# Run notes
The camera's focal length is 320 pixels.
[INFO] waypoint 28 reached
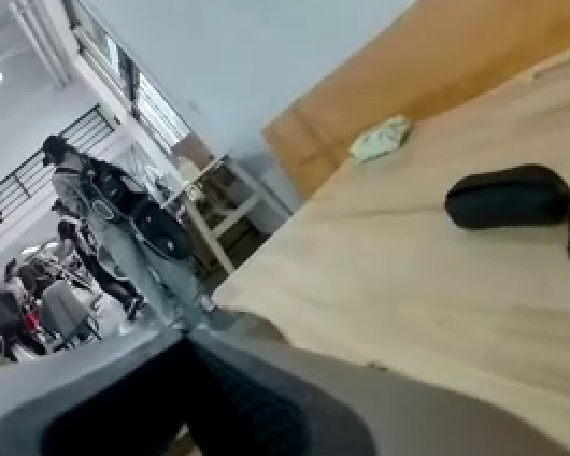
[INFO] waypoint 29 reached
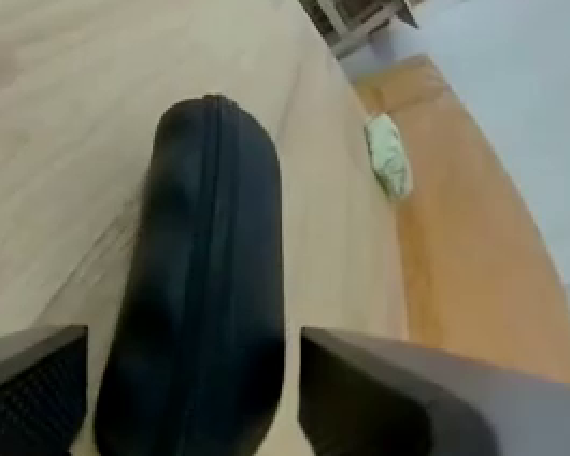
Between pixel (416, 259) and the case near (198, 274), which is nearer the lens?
case near (198, 274)

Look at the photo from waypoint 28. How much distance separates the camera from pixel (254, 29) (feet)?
3.9

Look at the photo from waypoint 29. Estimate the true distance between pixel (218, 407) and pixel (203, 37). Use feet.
0.9

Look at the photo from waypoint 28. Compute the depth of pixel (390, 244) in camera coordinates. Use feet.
1.8

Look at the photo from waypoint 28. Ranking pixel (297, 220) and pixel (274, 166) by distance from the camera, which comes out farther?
pixel (274, 166)

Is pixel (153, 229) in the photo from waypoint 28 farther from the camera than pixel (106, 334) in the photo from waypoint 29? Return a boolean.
True

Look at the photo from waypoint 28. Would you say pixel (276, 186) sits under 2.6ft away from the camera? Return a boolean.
False

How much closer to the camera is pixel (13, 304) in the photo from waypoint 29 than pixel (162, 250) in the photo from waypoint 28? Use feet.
5.4

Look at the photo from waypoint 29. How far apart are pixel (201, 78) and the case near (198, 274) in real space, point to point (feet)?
0.6

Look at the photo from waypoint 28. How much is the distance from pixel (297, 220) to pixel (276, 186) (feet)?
2.9

